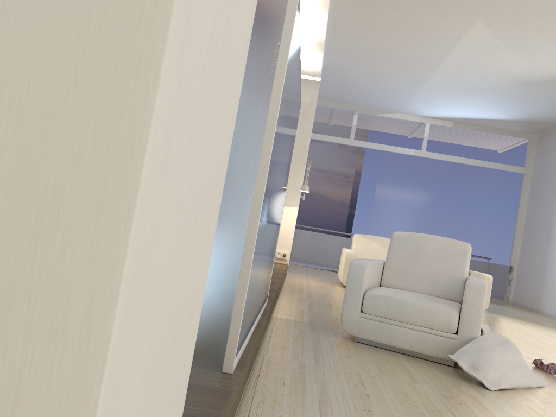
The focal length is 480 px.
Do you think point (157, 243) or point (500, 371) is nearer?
point (157, 243)

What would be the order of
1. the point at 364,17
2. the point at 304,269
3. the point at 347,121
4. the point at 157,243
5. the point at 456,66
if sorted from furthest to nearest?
the point at 347,121 > the point at 304,269 > the point at 456,66 > the point at 364,17 > the point at 157,243

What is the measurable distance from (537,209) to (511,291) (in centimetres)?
178

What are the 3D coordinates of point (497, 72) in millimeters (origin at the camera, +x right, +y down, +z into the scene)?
(3300, -2049, 7252)

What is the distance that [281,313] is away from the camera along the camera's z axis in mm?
4047

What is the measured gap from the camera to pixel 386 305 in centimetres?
330

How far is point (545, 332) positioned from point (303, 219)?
34.3 feet

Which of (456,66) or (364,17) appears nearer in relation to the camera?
(364,17)

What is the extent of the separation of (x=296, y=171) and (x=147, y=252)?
7409 millimetres

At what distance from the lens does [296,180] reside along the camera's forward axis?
7.77 metres

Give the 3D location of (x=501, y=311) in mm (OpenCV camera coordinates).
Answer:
(3599, 1666, 7756)

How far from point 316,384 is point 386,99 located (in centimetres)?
805

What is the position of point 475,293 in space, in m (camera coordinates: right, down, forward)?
(1.28, 0.55, 3.11)

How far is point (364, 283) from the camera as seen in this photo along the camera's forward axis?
3398mm

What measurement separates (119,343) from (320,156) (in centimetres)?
1618

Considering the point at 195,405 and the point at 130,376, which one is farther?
the point at 195,405

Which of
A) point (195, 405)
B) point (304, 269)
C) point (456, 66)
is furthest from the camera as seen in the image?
point (304, 269)

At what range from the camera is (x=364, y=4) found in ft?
19.3

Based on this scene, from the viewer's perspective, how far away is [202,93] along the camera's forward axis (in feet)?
1.63

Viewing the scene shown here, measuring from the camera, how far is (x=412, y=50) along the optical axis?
275 inches

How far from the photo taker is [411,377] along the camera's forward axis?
8.82 feet

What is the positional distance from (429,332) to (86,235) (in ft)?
10.3

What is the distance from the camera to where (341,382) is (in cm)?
236
